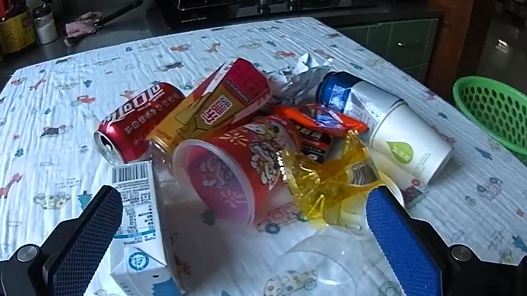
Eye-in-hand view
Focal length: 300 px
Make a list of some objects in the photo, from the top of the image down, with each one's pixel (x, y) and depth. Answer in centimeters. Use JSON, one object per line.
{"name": "blue can", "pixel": [333, 92], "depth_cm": 36.9}
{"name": "red yellow drink carton", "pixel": [232, 94], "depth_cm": 31.9}
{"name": "white paper cup", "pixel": [402, 136], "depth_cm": 29.4}
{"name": "red soda can", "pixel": [121, 137], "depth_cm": 29.5}
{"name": "red plastic cup", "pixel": [235, 172], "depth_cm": 22.2}
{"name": "yellow plastic wrapper", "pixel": [319, 191], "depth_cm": 23.2}

